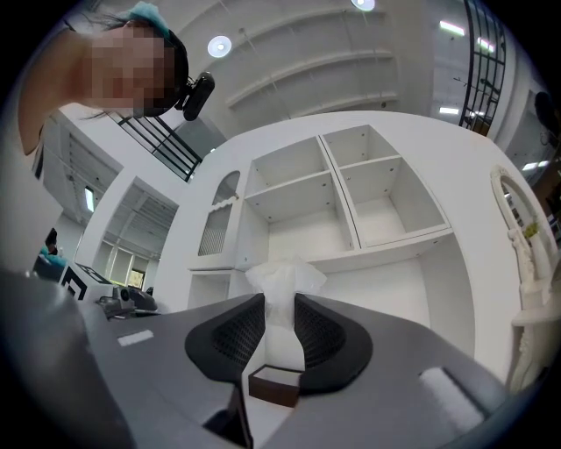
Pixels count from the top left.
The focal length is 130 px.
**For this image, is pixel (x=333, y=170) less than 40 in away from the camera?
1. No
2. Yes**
2. Yes

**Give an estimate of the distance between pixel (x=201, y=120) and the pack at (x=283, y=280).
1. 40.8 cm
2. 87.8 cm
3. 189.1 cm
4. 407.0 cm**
4. 407.0 cm

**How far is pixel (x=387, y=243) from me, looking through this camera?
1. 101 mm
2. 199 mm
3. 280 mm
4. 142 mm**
3. 280 mm

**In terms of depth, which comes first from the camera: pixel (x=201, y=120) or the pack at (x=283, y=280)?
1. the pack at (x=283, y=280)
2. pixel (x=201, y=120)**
1. the pack at (x=283, y=280)

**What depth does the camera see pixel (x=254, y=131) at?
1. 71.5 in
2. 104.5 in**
1. 71.5 in

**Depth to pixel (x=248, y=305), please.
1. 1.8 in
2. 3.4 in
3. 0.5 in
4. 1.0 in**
2. 3.4 in

